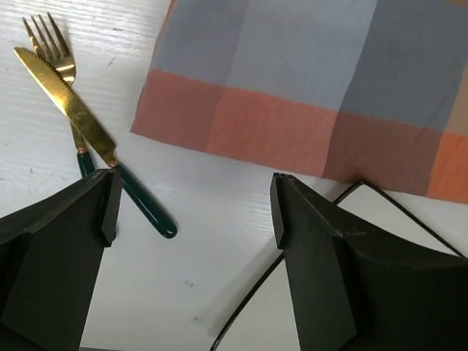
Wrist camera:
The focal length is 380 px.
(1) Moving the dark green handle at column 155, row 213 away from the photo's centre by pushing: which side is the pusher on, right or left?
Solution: right
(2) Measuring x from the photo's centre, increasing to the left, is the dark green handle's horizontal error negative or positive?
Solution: positive
